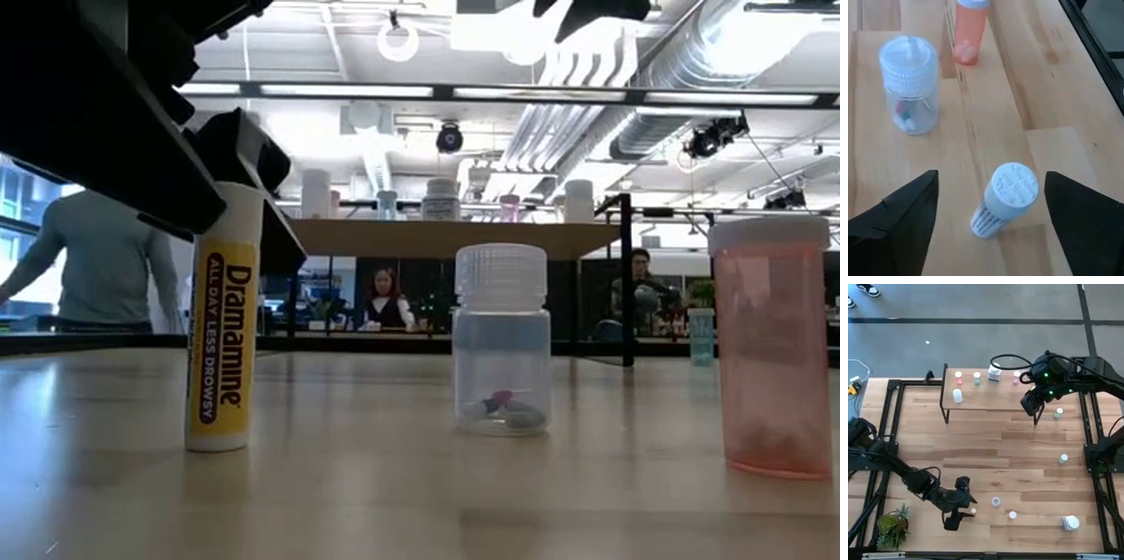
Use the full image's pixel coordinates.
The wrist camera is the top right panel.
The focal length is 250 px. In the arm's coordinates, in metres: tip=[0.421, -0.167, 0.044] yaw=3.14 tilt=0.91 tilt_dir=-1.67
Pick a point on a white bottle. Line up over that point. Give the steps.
White bottle: at (1004, 201)
Going straight down, the gripper lands at: (996, 183)
Offset right in the image ~ -0.001 m
Offset up in the image ~ -0.013 m
Image right, in the arm's axes = (cos(yaw), sin(yaw)) = (cos(3.14), sin(3.14)) = (-1.000, 0.002)
Image up, in the arm's axes = (-sin(yaw), cos(yaw)) = (-0.002, -1.000)
Move = offset right * image right + offset up * image up = -0.001 * (-1.000, 0.002) + (-0.013) * (-0.002, -1.000) = (0.001, 0.013) m
New position = tip + move = (0.421, -0.167) + (0.001, 0.013) = (0.422, -0.154) m
Distance to move = sqrt(0.001**2 + 0.013**2) = 0.013 m
Lined up before moving (within 0.02 m)? 0.013 < 0.02, so yes
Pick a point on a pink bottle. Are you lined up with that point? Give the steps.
Pink bottle: at (968, 31)
Going straight down, the gripper lands at: (996, 183)
Offset right in the image ~ -0.012 m
Offset up in the image ~ 0.131 m
Image right, in the arm's axes = (cos(yaw), sin(yaw)) = (cos(3.14), sin(3.14)) = (-1.000, 0.002)
Image up, in the arm's axes = (-sin(yaw), cos(yaw)) = (-0.002, -1.000)
Move = offset right * image right + offset up * image up = -0.012 * (-1.000, 0.002) + 0.131 * (-0.002, -1.000) = (0.012, -0.131) m
New position = tip + move = (0.421, -0.167) + (0.012, -0.131) = (0.433, -0.298) m
Distance to move = sqrt(0.012**2 + (-0.131)**2) = 0.132 m
Lined up (within 0.02 m)? 0.132 >= 0.02, so no
